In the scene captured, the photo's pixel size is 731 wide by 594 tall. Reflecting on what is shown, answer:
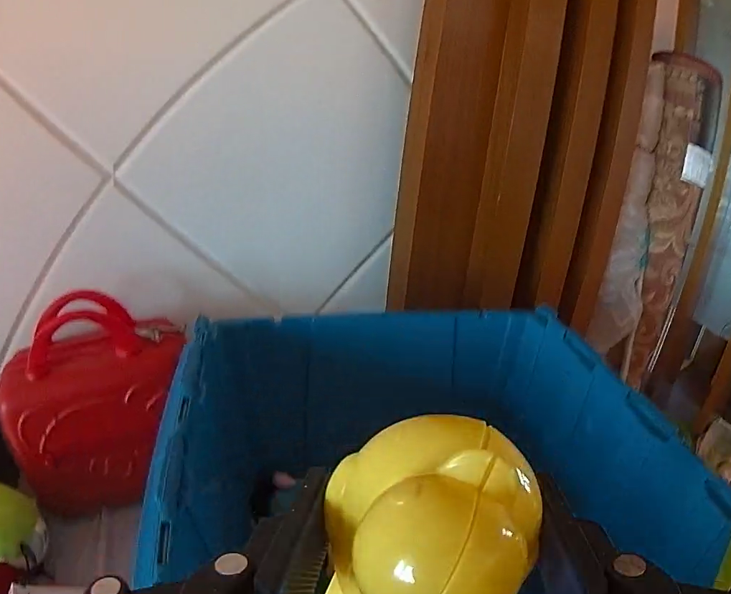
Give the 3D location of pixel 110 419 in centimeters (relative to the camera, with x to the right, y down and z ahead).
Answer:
(-32.4, 13.6, 47.0)

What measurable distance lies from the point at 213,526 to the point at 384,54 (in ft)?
2.193

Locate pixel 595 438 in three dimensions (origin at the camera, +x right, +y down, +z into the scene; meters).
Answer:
(0.224, 0.135, 0.375)

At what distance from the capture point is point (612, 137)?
713mm

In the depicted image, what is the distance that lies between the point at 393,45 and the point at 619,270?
2.128ft

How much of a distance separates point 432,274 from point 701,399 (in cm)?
110.1

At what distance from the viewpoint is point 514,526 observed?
3.14 inches

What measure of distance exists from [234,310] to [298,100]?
341 millimetres

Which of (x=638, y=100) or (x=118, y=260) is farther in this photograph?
(x=638, y=100)

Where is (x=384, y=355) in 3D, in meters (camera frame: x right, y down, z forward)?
(0.021, 0.065, 0.491)

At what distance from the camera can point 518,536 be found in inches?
3.08

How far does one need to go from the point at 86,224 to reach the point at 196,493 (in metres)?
0.463

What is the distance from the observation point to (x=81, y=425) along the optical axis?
452 mm

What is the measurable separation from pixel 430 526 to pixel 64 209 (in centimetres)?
63.8

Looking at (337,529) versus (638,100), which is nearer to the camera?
(337,529)

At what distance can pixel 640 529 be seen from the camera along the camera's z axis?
0.293 metres

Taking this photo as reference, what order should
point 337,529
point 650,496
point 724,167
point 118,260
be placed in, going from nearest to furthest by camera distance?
point 337,529
point 650,496
point 118,260
point 724,167

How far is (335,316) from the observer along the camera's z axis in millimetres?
470

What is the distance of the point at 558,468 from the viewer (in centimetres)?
42.2

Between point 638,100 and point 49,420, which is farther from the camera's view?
point 638,100

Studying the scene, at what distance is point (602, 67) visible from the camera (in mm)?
627

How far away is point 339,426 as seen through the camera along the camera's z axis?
506 millimetres

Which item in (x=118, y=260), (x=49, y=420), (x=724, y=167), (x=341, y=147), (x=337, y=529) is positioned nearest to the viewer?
(x=337, y=529)
